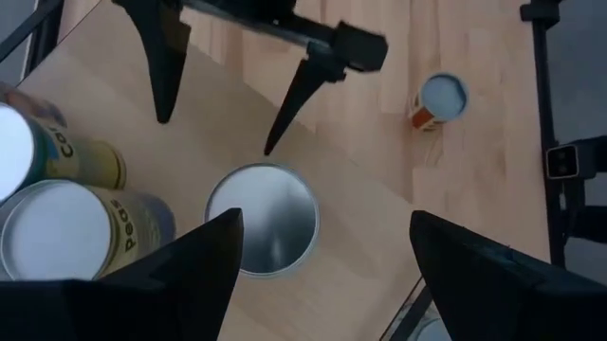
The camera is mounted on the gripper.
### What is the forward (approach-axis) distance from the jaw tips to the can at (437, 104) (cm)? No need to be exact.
31 cm.

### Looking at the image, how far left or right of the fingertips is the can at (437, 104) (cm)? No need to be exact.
16 cm to the right.

